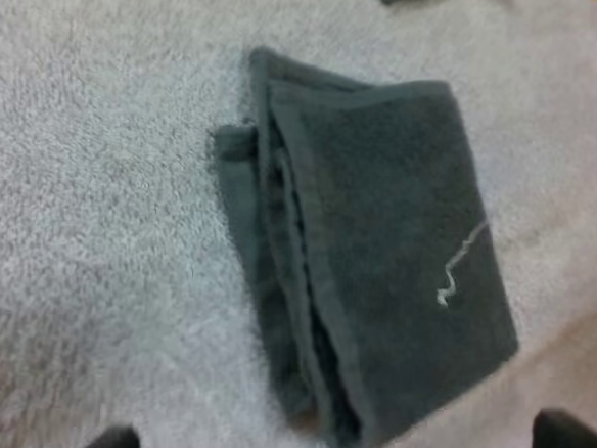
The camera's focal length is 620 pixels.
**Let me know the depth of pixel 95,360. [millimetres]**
228mm

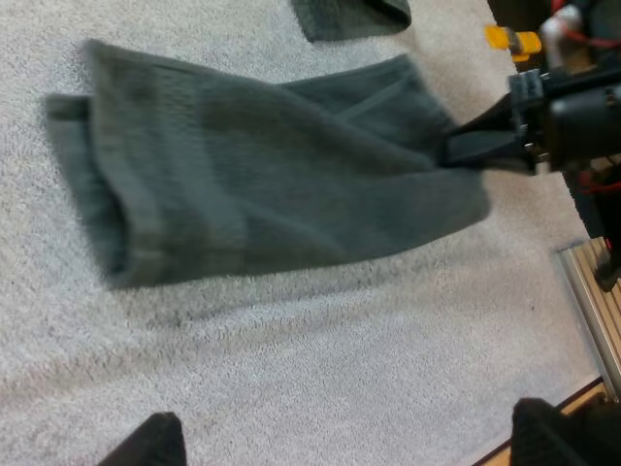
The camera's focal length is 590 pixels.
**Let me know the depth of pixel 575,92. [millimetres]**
344mm

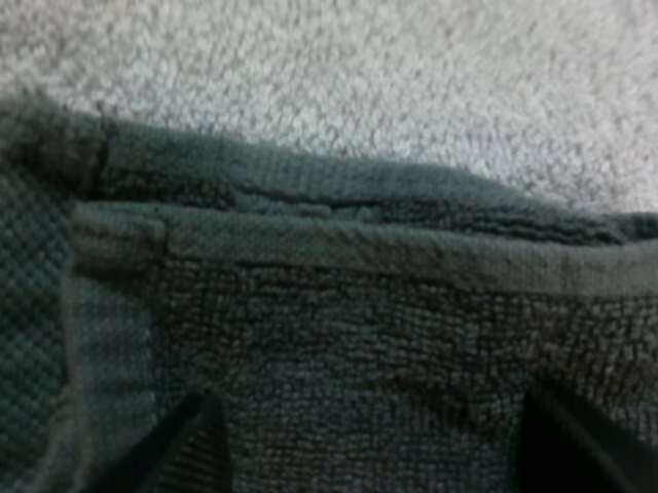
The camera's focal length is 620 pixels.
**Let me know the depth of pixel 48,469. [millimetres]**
123mm

